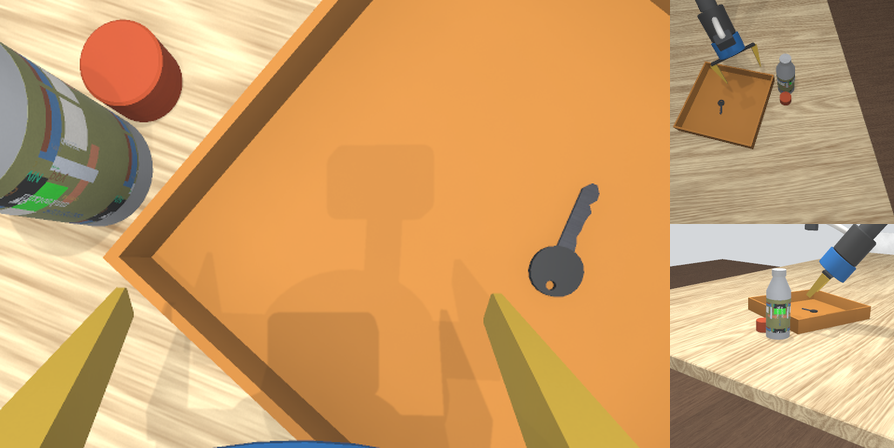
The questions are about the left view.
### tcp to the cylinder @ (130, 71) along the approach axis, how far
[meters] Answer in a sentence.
Ignoring sideways offset, the cylinder @ (130, 71) is ahead of the fingertips along the gripper's pointing direction by 0.100 m.

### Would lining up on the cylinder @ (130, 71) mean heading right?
No.

